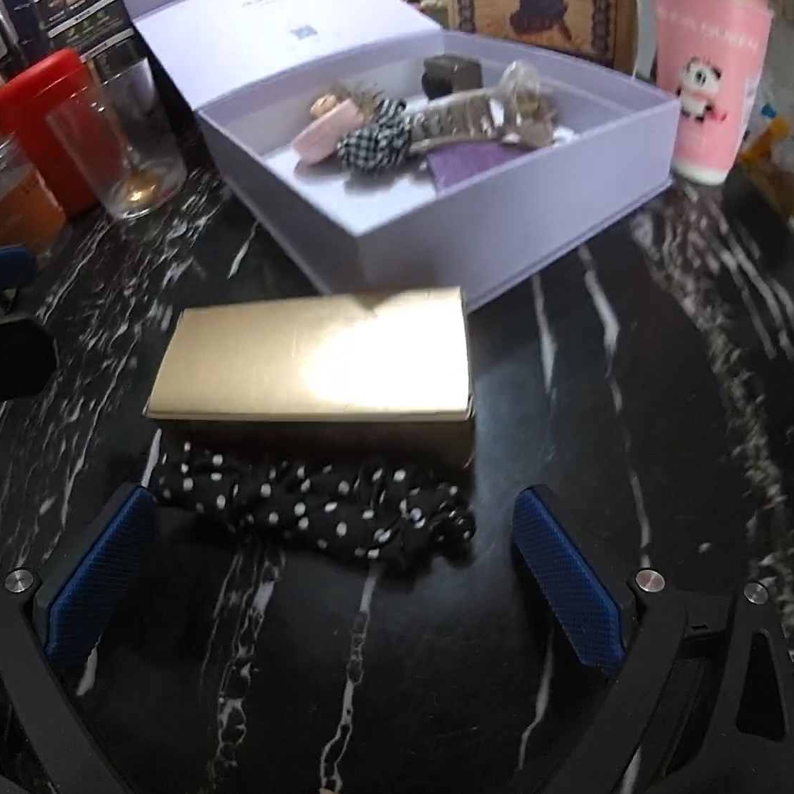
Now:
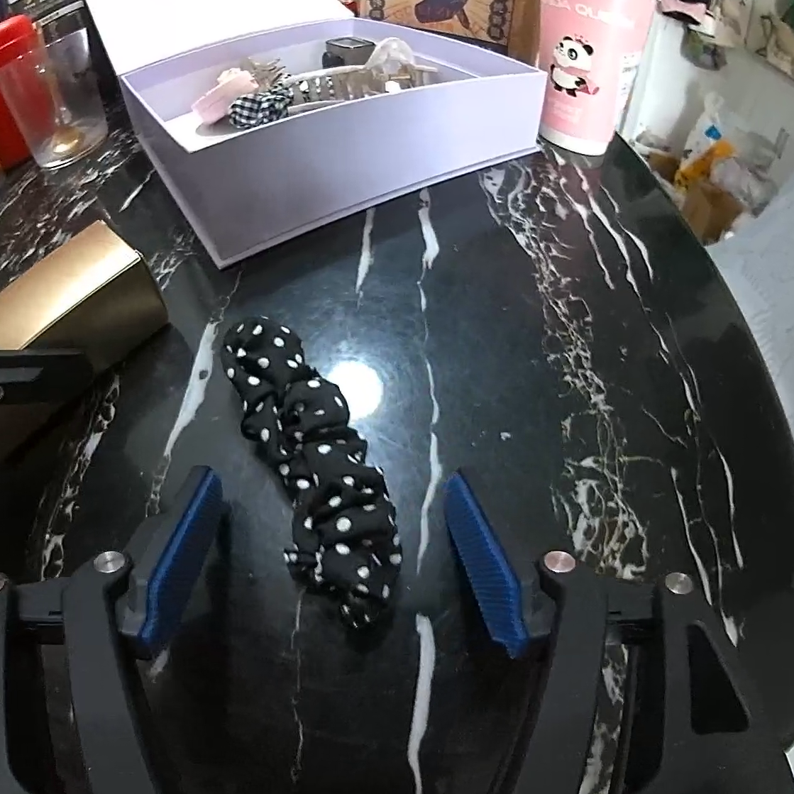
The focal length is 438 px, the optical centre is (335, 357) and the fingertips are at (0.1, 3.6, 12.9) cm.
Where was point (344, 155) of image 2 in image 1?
[510, 220]
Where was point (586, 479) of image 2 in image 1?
[766, 577]
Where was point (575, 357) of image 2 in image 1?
[754, 447]
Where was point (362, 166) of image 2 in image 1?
[527, 229]
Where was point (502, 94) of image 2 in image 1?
[648, 132]
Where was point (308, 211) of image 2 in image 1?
[476, 286]
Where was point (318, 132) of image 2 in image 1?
[486, 199]
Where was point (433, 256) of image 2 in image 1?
[614, 338]
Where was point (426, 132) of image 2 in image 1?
[586, 187]
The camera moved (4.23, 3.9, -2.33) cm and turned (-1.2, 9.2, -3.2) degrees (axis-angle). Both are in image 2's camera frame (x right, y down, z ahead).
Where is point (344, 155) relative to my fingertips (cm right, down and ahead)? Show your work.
Same point in image 1: (510, 220)
Lens distortion: too large to triangulate
Estimated depth ≈ 18.1 cm
Right of the camera ≈ 0.4 cm
Down from the camera ≈ -9.1 cm
Offset = (right, down, depth) - fingertips = (0.4, -9.1, 18.1) - (0.1, 3.6, 12.9) = (0.3, -12.7, 5.2) cm
Would closing now pinch that exact spot? no
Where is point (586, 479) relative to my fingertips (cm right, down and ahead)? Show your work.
Same point in image 1: (766, 577)
Lens distortion: too large to triangulate
Estimated depth ≈ 12.1 cm
Right of the camera ≈ 8.1 cm
Down from the camera ≈ 3.9 cm
Offset = (right, down, depth) - fingertips = (8.1, 3.9, 12.1) - (0.1, 3.6, 12.9) = (8.0, 0.3, -0.8) cm
Would closing now pinch that exact spot? no
